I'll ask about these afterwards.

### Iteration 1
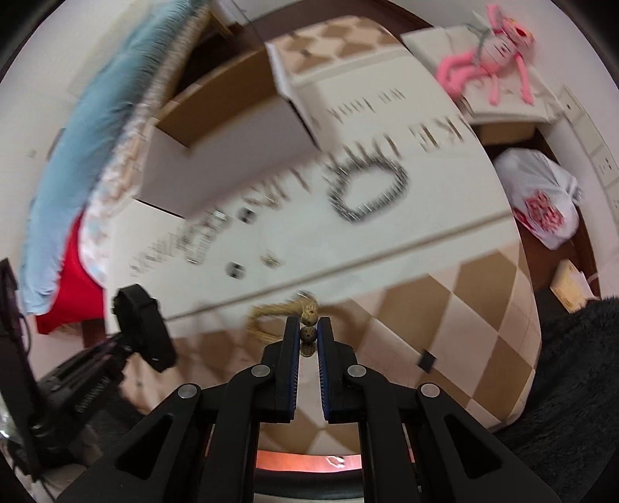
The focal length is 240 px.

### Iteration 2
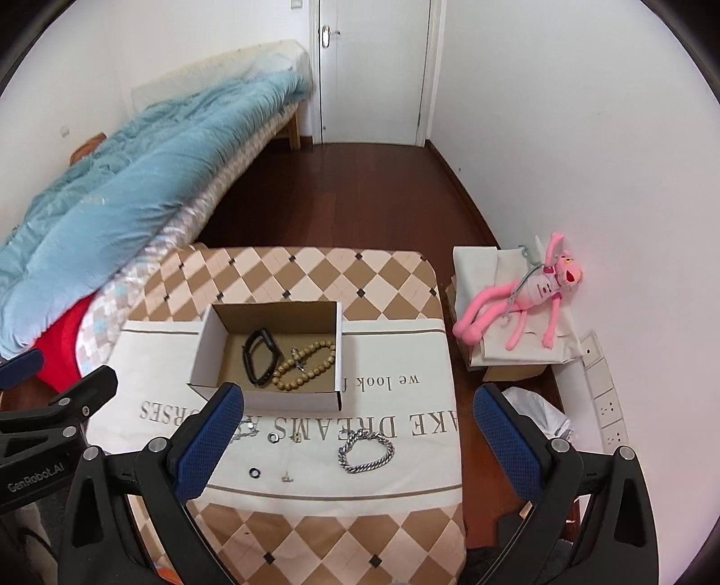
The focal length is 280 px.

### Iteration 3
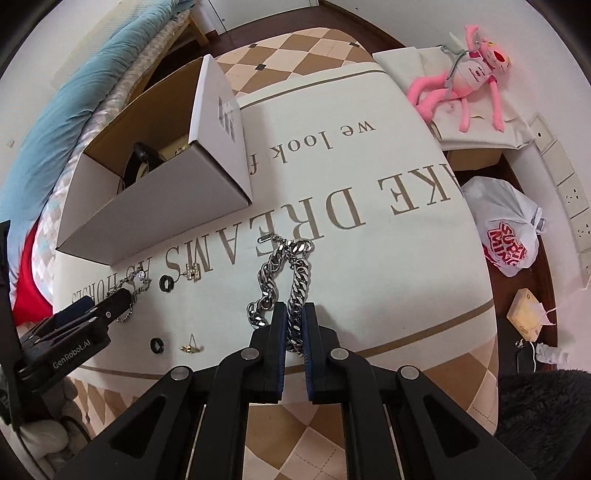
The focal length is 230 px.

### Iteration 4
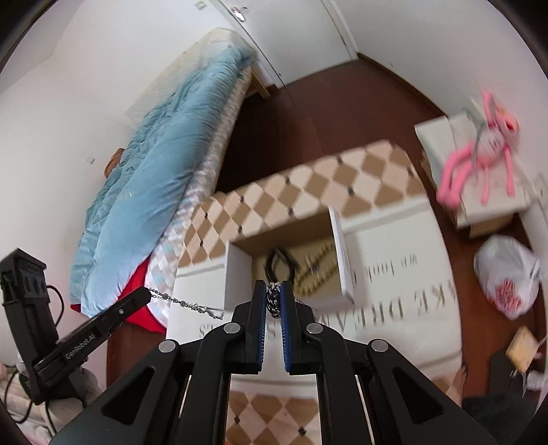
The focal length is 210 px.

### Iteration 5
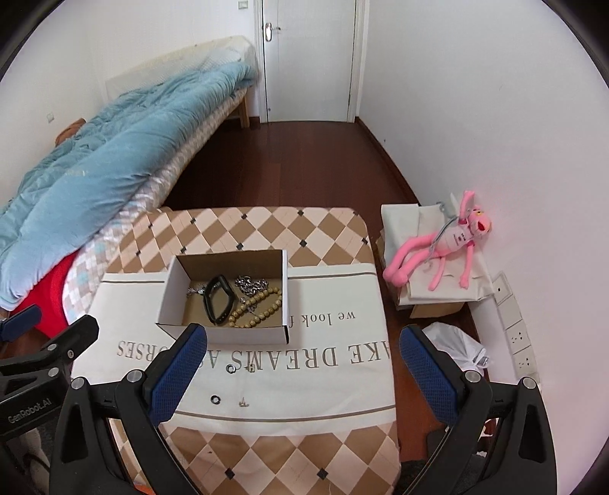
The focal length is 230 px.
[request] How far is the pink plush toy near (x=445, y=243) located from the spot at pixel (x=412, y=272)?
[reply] 0.174 meters.
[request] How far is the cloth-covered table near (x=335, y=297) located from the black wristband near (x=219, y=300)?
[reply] 0.189 meters.
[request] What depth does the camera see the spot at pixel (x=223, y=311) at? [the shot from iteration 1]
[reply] 0.213 meters.
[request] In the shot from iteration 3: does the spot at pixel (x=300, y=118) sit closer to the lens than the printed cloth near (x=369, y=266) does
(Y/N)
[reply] N.
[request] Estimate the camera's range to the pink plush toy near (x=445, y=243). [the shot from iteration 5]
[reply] 0.701 meters.
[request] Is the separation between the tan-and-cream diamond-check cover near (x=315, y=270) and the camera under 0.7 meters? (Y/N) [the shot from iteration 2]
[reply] Y.
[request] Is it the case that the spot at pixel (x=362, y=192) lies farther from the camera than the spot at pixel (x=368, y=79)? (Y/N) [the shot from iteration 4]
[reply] N.
